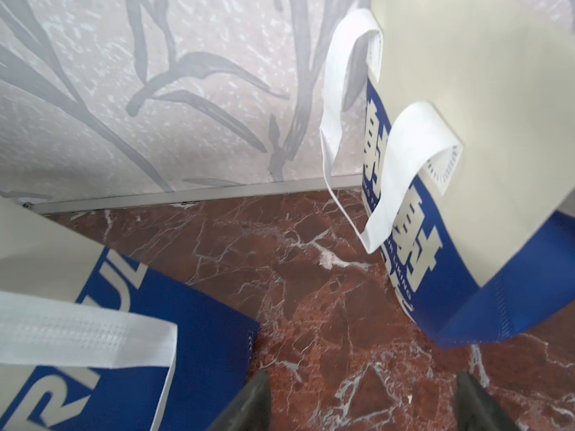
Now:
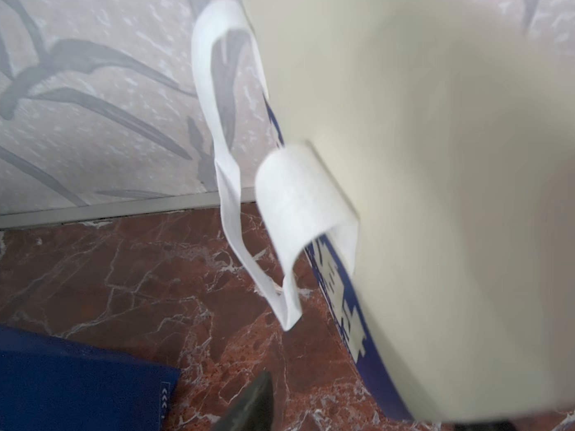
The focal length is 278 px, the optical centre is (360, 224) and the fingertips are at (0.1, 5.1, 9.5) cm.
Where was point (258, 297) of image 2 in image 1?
[322, 269]
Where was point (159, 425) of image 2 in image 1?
[248, 364]
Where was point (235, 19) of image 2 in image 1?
[372, 22]
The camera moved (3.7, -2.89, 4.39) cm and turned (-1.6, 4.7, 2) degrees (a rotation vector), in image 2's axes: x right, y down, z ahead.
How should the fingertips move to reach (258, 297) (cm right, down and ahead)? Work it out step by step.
In image 1: (322, 269)
Lens distortion: small
With the camera's turn undone = (322, 269) rotated by (1.6, -4.7, -2) degrees = (300, 263)
Parallax in x = 300 - 258 = 42 px
Pixels from centre = 300 - 360 = -60 px
Depth = (focal length * move right - pixels from centre * move ahead) / parallax = (278 * 3.7 - (-60) * 4.39) / 42 = (1028.6 - (-263.4)) / 42 = 1292 / 42 = 30.8 cm
Right of the camera ≈ -11.3 cm
Down from the camera ≈ 7.5 cm
From the fingertips = (right, down, depth) - fingertips = (-11.3, 7.5, 30.8) - (0.1, 5.1, 9.5) = (-11.4, 2.4, 21.3) cm
Would closing now pinch that exact spot? no
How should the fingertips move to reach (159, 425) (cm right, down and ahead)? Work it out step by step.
In image 1: (248, 364)
Lens distortion: small
With the camera's turn undone = (248, 364) rotated by (1.6, -4.7, -2) degrees = (227, 364)
Parallax in x = 227 - 159 = 68 px
Pixels from centre = 227 - 360 = -133 px
Depth = (focal length * move right - pixels from centre * move ahead) / parallax = (278 * 3.7 - (-133) * 4.39) / 68 = (1028.6 - (-583.87)) / 68 = 1612.47 / 68 = 23.7 cm
Right of the camera ≈ -17.2 cm
Down from the camera ≈ 16.0 cm
From the fingertips = (right, down, depth) - fingertips = (-17.2, 16.0, 23.7) - (0.1, 5.1, 9.5) = (-17.3, 10.9, 14.2) cm
Would closing now pinch that exact spot? no
